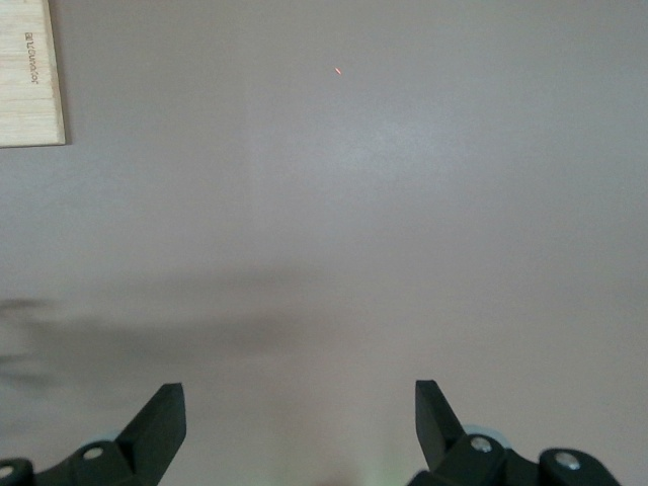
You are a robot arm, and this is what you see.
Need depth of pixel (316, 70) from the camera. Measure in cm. 58.3
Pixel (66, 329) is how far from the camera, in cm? 62.3
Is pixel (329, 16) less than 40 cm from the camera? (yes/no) No.
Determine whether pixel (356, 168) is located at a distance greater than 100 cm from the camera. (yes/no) No.
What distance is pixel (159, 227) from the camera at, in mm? 606
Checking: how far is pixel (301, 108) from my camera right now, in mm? 589
